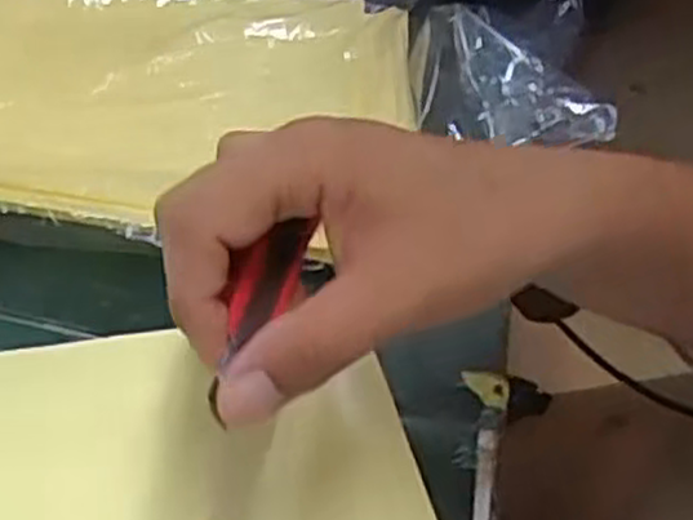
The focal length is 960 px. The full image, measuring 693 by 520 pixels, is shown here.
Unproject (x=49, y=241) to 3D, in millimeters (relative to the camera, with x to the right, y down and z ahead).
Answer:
(-126, -7, 403)

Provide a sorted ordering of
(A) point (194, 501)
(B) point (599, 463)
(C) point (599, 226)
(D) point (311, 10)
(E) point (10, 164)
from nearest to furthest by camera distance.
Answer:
(C) point (599, 226) → (A) point (194, 501) → (E) point (10, 164) → (D) point (311, 10) → (B) point (599, 463)

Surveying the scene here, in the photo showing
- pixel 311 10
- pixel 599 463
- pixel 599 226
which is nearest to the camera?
pixel 599 226

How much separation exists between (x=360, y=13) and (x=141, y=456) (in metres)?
0.309

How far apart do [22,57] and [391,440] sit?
293 millimetres

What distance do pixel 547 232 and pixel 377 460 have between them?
111 mm

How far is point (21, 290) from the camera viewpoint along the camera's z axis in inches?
15.64

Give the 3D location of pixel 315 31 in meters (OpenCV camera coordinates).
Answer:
(-0.017, -0.128, 0.530)

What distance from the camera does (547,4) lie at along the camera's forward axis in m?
0.539

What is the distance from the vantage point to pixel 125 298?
398mm

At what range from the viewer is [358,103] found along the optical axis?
0.497m

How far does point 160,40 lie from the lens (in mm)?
521

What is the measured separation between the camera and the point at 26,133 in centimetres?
45.3

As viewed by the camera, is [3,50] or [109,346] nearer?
[109,346]

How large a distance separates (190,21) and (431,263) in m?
0.320

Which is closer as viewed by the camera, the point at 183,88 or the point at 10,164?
the point at 10,164

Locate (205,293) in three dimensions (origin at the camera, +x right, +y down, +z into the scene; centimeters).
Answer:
(-4.0, 0.9, 27.6)

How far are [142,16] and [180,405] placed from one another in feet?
0.863

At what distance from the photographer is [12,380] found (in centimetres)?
37.2

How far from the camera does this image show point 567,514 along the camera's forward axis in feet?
4.006

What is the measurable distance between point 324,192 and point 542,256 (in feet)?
0.224

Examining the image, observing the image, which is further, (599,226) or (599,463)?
(599,463)

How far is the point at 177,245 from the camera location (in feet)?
0.901
